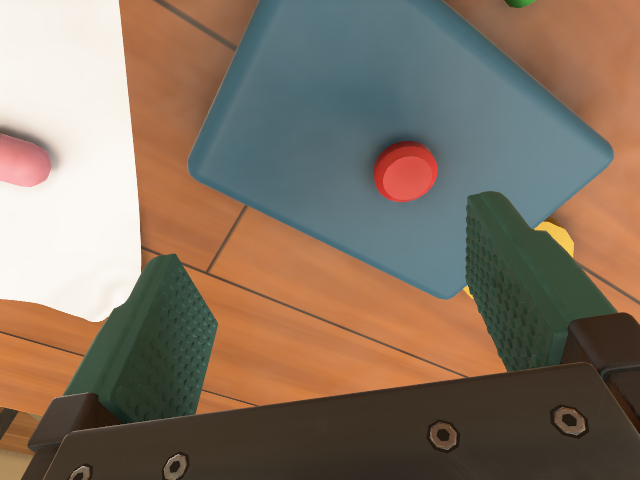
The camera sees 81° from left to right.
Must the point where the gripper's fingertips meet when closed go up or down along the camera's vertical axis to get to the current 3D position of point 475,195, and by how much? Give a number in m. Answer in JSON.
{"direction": "up", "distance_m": 0.023}

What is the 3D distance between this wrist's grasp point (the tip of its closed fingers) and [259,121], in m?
0.06

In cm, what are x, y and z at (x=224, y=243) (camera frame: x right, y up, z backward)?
(-5.8, -0.2, -22.7)

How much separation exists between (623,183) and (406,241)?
0.13 m

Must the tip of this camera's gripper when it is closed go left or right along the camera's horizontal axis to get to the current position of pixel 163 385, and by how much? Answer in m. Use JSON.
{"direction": "left", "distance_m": 0.046}

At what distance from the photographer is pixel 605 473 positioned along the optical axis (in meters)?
0.05

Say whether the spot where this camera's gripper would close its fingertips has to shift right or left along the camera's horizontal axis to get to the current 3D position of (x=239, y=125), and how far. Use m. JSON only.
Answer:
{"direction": "left", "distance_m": 0.034}

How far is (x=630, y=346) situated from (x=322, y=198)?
0.12 m

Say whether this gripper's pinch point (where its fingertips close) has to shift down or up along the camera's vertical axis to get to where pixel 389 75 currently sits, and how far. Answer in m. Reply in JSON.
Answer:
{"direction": "up", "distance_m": 0.070}

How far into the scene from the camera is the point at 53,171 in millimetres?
195

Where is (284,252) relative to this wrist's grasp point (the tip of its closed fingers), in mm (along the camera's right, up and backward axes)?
(-24, 2, -101)

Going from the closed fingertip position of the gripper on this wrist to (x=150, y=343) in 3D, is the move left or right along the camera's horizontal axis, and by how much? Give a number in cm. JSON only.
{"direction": "left", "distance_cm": 4.9}

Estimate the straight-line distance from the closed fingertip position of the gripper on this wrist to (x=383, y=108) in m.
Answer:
0.07

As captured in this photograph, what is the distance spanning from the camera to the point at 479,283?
11.6 centimetres

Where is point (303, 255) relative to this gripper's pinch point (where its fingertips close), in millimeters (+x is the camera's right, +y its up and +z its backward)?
(-13, 0, -103)

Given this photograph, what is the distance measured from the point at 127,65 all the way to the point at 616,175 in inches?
9.95

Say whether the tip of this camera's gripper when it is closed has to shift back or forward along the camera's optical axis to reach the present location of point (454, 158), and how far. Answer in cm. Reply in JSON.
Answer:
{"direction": "forward", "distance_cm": 2.7}

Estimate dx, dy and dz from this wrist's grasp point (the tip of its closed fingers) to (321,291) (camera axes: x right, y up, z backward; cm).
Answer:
(-0.1, -2.5, -12.2)

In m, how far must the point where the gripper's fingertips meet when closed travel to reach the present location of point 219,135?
0.07

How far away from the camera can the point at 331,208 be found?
0.563ft
